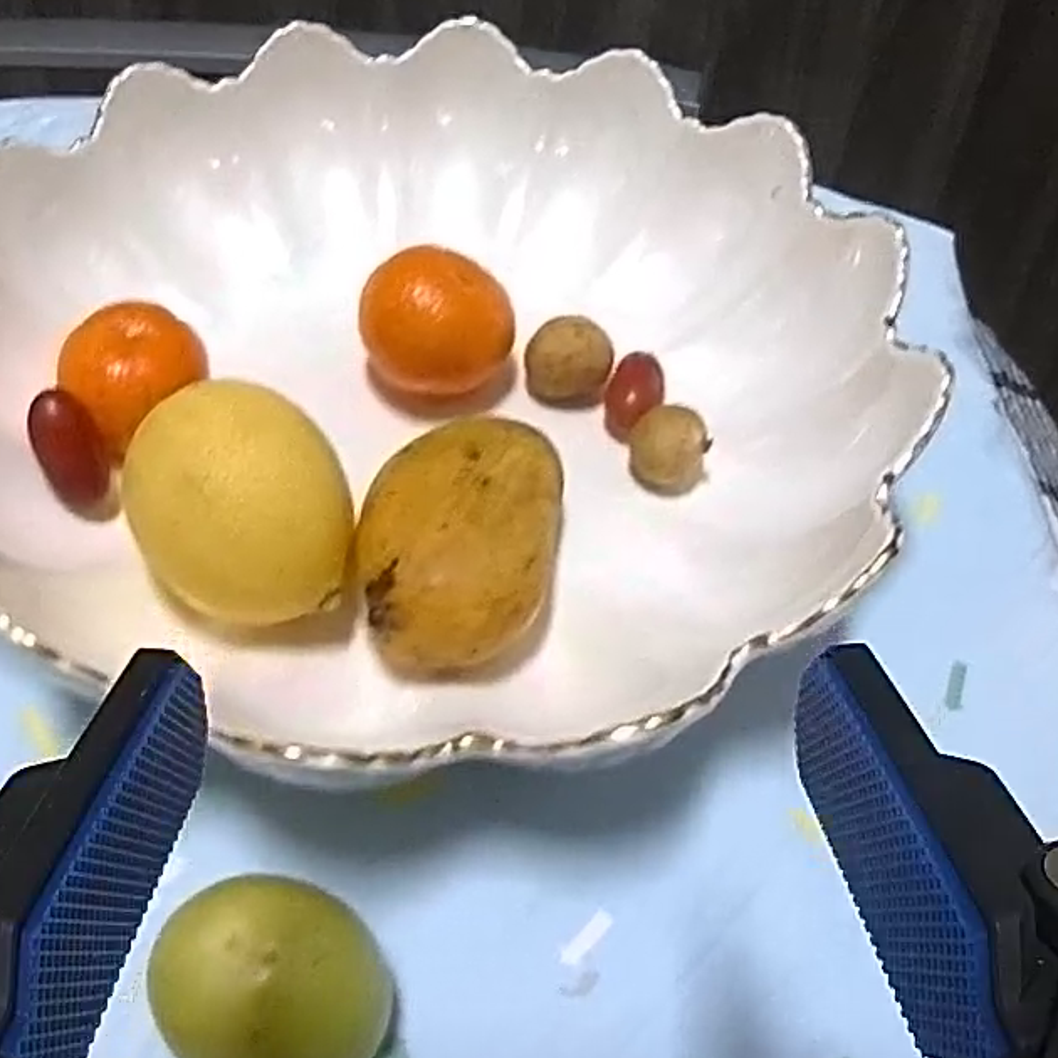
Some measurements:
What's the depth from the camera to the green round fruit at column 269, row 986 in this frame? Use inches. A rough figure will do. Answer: 6 in
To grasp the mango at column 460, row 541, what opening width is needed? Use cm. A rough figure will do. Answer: 5 cm
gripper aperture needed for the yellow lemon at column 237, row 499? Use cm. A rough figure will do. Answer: 5 cm
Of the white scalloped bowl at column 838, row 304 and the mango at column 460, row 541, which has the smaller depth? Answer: The mango
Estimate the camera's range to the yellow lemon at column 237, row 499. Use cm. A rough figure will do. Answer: 23 cm
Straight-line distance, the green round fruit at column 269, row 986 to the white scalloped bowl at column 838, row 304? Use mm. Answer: 237 mm
